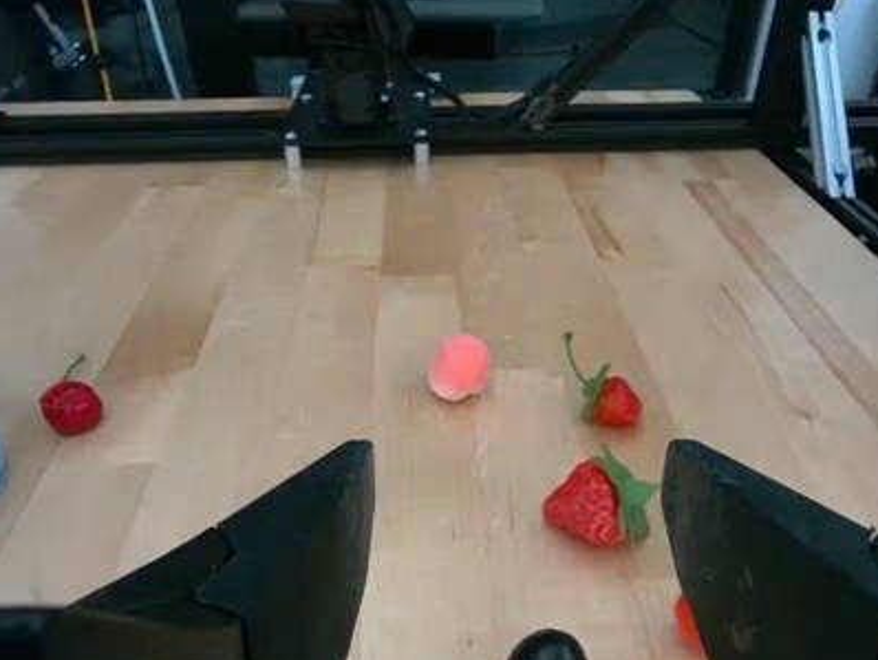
(1) Suppose the photo is turned upside down. Does the strawberry at (592, 508) end up nearer the top than the pink ball?
Solution: yes
(2) If a person described the strawberry at (592, 508) as being to the left of the pink ball here, did they get it right?
Solution: no
(3) A tray lid slides in from the camera's right side. Which is hidden first: the pink ball or the strawberry at (592, 508)?
Solution: the strawberry
